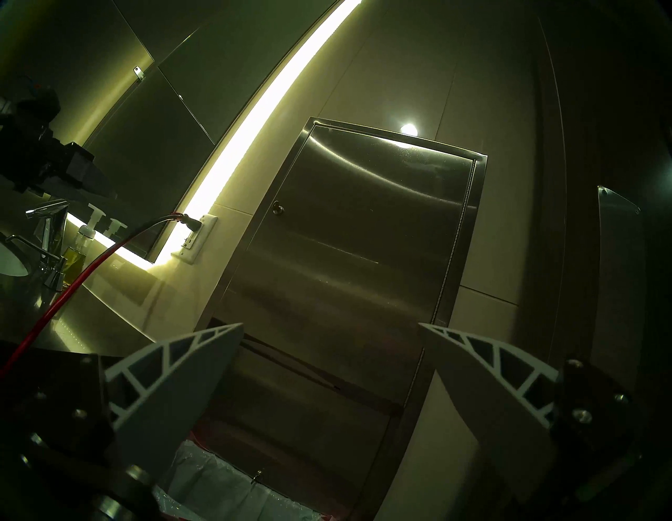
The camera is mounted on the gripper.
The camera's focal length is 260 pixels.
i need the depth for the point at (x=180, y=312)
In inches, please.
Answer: Close to 20.1 in.
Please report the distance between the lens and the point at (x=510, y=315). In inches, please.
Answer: The camera is 16.3 in from the point at (x=510, y=315).
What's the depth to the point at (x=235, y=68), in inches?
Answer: Somewhere near 27.3 in.
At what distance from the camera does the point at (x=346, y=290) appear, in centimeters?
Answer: That's 47.0 cm.
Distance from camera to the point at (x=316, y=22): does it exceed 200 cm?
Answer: no
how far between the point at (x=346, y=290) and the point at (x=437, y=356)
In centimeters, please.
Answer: It's about 37.4 cm.
